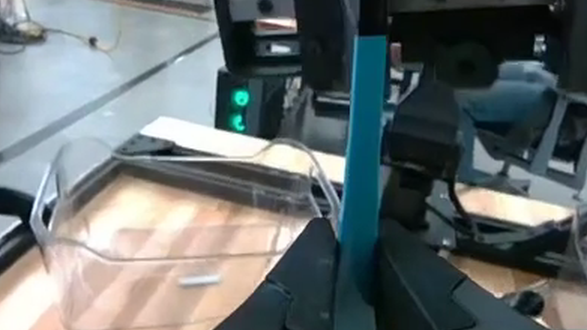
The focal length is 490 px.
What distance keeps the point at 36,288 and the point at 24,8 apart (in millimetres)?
4895

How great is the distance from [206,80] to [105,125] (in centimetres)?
97.9

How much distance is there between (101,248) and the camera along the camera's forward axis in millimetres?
510

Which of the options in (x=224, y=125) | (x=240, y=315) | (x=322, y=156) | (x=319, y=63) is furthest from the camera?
(x=224, y=125)

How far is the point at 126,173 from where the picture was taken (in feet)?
2.119

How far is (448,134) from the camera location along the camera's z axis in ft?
1.657

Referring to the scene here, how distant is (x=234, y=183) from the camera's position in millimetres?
633

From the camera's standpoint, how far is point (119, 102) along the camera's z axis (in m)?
3.068

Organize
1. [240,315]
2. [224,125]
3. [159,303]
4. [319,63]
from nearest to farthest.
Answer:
[240,315]
[319,63]
[159,303]
[224,125]

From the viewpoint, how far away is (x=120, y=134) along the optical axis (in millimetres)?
2692

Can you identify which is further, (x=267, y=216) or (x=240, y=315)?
(x=267, y=216)

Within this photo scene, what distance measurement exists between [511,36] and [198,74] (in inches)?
143.22

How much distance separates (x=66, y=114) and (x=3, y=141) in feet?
1.396

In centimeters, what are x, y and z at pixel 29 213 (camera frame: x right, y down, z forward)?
(-27.3, 5.1, 50.7)

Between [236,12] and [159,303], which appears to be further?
[159,303]

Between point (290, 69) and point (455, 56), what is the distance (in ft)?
0.214

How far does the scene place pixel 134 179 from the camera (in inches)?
25.34

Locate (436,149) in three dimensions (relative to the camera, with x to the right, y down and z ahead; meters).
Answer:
(0.151, -0.017, 0.509)

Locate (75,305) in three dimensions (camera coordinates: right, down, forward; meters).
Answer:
(-0.195, 0.126, 0.440)

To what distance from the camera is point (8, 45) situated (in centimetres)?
369.2

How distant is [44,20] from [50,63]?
3.572 ft

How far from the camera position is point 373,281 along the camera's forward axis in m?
0.093

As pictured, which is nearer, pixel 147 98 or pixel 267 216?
pixel 267 216
